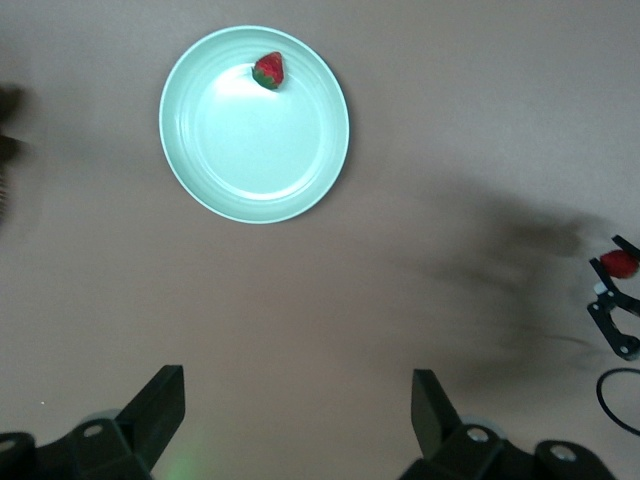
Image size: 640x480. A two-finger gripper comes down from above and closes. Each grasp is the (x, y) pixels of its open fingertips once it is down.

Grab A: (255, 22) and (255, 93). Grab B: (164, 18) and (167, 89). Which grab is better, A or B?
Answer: A

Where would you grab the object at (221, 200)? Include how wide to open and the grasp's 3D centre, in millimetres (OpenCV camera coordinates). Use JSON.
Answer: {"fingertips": [[256, 22], [266, 97]], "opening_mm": 71, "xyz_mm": [-63, -189, 397]}

